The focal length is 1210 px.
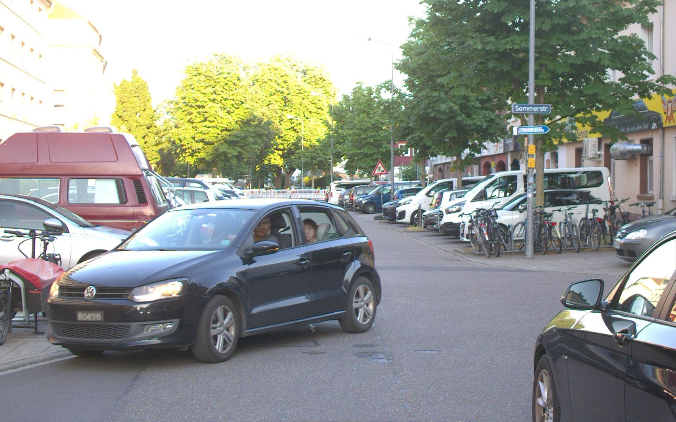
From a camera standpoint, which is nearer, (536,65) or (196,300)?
(196,300)

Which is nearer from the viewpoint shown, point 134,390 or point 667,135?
point 134,390

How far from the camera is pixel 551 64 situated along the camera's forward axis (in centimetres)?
2837

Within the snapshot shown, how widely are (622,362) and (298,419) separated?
129 inches

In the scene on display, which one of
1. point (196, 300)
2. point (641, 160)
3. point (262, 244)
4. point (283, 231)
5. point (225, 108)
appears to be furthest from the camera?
point (225, 108)

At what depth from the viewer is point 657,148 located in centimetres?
3698

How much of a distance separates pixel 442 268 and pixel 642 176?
58.1 ft

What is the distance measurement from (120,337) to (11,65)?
56.8m

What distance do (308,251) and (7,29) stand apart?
5560 cm

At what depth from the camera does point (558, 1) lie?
26952 mm

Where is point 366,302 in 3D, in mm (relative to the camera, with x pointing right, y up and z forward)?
(316, -980, 12352)

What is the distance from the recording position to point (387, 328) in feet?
42.0

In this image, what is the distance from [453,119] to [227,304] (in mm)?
35003

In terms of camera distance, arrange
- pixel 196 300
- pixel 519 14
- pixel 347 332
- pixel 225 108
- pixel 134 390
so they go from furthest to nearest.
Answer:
pixel 225 108 → pixel 519 14 → pixel 347 332 → pixel 196 300 → pixel 134 390

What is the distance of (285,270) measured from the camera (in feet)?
36.0

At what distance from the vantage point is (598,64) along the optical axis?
28.5 meters

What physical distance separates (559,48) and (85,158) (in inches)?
488

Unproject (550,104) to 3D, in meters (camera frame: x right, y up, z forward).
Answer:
(5.16, 2.45, 28.92)

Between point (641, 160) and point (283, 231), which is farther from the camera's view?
point (641, 160)

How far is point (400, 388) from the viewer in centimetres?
922

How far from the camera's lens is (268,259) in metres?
11.0

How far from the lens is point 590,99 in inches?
1114

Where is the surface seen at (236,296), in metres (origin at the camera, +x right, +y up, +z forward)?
(-0.88, -0.78, 10.60)
